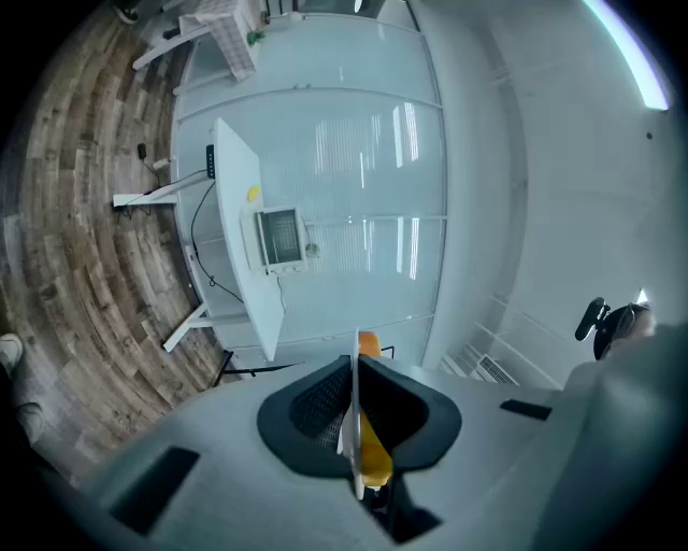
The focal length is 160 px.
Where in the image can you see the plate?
(355,372)

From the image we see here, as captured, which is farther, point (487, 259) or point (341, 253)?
point (487, 259)

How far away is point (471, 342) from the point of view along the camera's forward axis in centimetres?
232.7

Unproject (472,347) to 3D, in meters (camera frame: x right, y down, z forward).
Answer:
(2.171, 1.255, 2.281)

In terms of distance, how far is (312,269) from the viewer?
1.342 meters

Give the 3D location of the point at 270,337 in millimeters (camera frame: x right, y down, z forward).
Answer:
(-454, 366, 865)

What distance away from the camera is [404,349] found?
196.2cm

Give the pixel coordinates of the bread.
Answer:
(371, 447)

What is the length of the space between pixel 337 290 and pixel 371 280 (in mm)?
331

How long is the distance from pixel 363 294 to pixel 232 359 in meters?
1.549

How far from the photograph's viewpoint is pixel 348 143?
1.046 m

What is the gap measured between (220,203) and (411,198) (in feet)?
4.499

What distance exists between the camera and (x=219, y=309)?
125.9 cm

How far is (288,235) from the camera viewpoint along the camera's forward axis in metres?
1.168

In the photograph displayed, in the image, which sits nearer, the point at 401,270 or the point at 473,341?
the point at 401,270

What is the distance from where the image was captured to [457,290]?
1758mm

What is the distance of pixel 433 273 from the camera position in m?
1.630

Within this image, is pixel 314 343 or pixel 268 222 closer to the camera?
pixel 268 222

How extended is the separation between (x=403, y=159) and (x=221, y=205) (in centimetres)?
135.8
